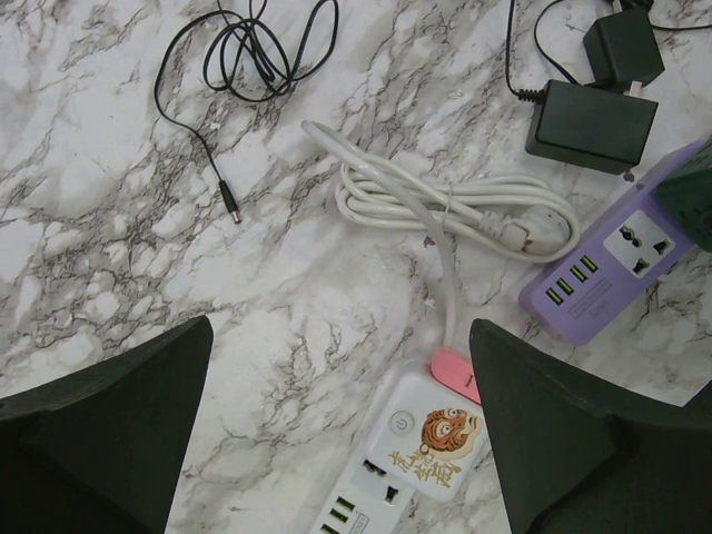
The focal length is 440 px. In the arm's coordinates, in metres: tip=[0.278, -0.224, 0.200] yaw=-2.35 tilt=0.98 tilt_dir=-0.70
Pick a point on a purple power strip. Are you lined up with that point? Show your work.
Purple power strip: at (580, 308)
Where the gripper would land if lowered vertically: (378, 321)
Gap right in the picture ≈ 0.137 m
Gap up in the picture ≈ 0.009 m
Picture right, in the arm's axes = (cos(yaw), sin(yaw)) = (cos(-2.35), sin(-2.35)) = (-0.703, -0.711)
Picture up, in the arm's axes = (-sin(yaw), cos(yaw)) = (0.711, -0.703)
Move = gap right · picture right + gap up · picture up = 0.137 · (-0.703, -0.711) + 0.009 · (0.711, -0.703) = (-0.090, -0.104) m
Goal = tip + move = (0.278, -0.224) + (-0.090, -0.104) = (0.188, -0.328) m
Length of the move = √((-0.090)² + (-0.104)²) = 0.138 m
Lined up (within 0.02 m)? 0.138 ≥ 0.02, so no
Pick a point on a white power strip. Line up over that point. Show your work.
White power strip: at (421, 445)
Where the gripper would land if lowered vertically: (378, 321)
Gap right in the picture ≈ 0.030 m
Gap up in the picture ≈ -0.066 m
Picture right, in the arm's axes = (cos(yaw), sin(yaw)) = (cos(-2.35), sin(-2.35)) = (-0.703, -0.711)
Picture up, in the arm's axes = (-sin(yaw), cos(yaw)) = (0.711, -0.703)
Move = gap right · picture right + gap up · picture up = 0.030 · (-0.703, -0.711) + (-0.066) · (0.711, -0.703) = (-0.068, 0.025) m
Goal = tip + move = (0.278, -0.224) + (-0.068, 0.025) = (0.210, -0.199) m
Length of the move = √((-0.068)² + 0.025²) = 0.072 m
Lined up to begin with (within 0.02 m)? 0.072 ≥ 0.02, so no
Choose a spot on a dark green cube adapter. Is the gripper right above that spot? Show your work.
Dark green cube adapter: at (683, 195)
Where the gripper would land if lowered vertically: (378, 321)
Gap right in the picture ≈ 0.185 m
Gap up in the picture ≈ 0.075 m
Picture right, in the arm's axes = (cos(yaw), sin(yaw)) = (cos(-2.35), sin(-2.35)) = (-0.703, -0.711)
Picture up, in the arm's axes = (-sin(yaw), cos(yaw)) = (0.711, -0.703)
Move = gap right · picture right + gap up · picture up = 0.185 · (-0.703, -0.711) + 0.075 · (0.711, -0.703) = (-0.077, -0.184) m
Goal = tip + move = (0.278, -0.224) + (-0.077, -0.184) = (0.201, -0.408) m
Length of the move = √((-0.077)² + (-0.184)²) = 0.199 m
Lined up (within 0.02 m)? 0.199 ≥ 0.02, so no
